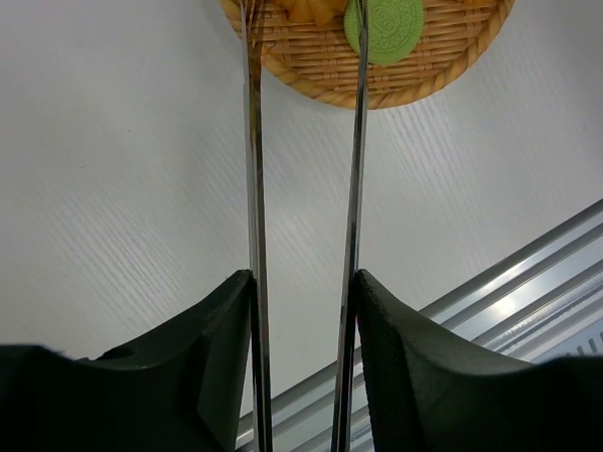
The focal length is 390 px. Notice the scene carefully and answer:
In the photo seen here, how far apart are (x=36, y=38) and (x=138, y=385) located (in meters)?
0.24

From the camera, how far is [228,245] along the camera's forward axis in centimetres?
26.3

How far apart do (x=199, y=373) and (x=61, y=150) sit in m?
0.21

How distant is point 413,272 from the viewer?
289mm

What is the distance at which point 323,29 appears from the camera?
22.1cm

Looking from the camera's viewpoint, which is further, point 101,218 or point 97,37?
point 101,218

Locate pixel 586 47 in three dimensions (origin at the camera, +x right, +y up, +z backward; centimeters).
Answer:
(18.9, 11.8, -26.0)

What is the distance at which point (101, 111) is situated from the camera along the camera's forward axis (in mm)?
229

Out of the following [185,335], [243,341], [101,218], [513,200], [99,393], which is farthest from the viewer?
[513,200]

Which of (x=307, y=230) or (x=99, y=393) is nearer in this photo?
(x=99, y=393)

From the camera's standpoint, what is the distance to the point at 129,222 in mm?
250

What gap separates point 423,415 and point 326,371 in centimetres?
25.5

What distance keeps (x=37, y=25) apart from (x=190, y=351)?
8.97 inches

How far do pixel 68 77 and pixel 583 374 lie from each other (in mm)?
264

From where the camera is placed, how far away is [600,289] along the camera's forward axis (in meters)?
0.32

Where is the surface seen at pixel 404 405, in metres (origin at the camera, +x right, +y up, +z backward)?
(0.020, -0.034, -0.075)

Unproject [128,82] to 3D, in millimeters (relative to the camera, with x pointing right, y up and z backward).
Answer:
(-101, 84, -227)

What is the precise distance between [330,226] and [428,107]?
100mm

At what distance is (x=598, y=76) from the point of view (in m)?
0.27

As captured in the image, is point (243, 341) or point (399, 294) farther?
point (399, 294)

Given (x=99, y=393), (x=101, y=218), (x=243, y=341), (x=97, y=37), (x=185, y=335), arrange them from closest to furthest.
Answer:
(x=99, y=393) → (x=185, y=335) → (x=243, y=341) → (x=97, y=37) → (x=101, y=218)

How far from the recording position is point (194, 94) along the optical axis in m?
0.23

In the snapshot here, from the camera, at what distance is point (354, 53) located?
0.23 metres
